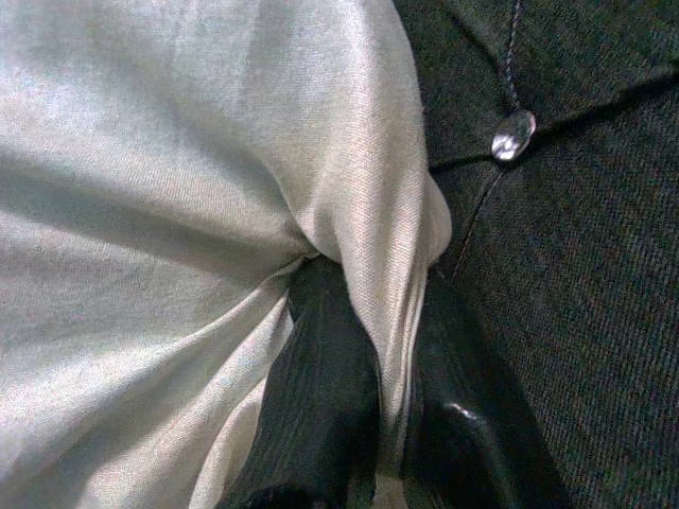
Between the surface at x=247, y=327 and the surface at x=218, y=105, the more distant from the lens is the surface at x=247, y=327.
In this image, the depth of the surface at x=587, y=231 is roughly eighty-four millimetres.
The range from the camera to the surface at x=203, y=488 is seventy-eight millimetres.
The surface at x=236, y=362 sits eighty-six millimetres from the camera.
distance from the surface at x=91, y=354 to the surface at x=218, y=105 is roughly fifty-four millimetres
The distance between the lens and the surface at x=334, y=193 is sixty-eight millimetres.
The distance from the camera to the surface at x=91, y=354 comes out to eighty-four millimetres.
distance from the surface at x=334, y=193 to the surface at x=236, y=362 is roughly forty-one millimetres
